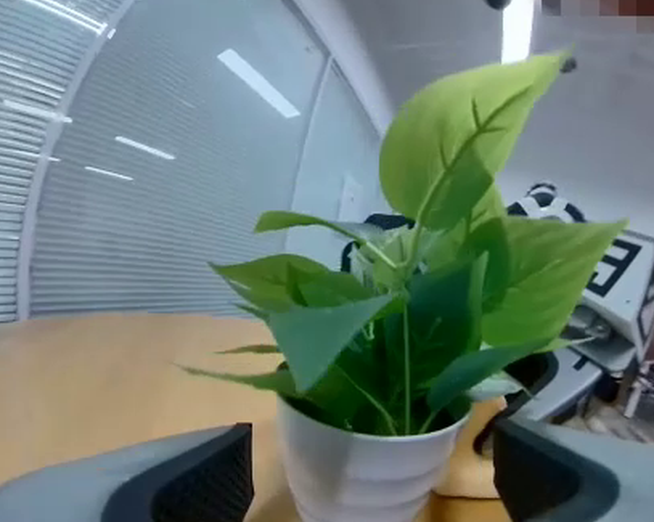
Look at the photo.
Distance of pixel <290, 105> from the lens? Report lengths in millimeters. The depth is 1292 mm.
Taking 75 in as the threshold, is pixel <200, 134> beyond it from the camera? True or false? False
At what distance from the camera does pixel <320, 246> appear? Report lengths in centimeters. It's roughly 167.9 cm from the lens.
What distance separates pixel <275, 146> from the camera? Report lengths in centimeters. About 124.7 cm from the camera.
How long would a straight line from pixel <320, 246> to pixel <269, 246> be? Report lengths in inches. roughly 18.7 in
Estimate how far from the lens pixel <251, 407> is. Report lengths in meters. I'd say 0.254 m.
